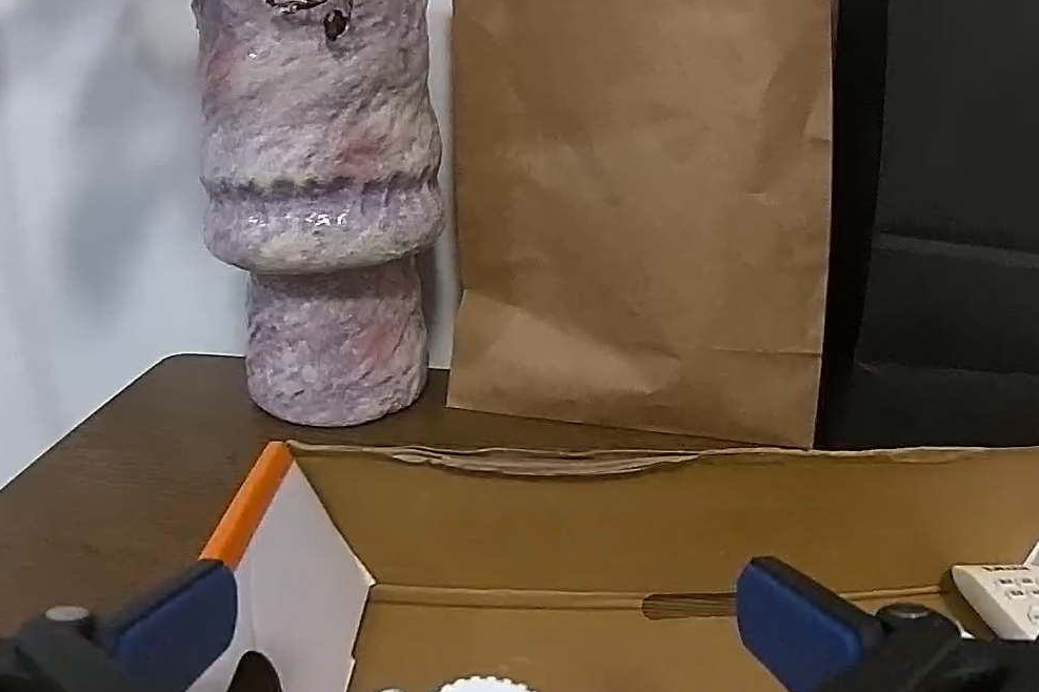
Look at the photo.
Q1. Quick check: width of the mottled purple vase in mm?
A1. 124 mm

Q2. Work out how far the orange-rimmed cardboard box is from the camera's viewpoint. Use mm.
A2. 294 mm

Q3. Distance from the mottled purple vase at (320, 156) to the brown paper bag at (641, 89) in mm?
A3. 166 mm

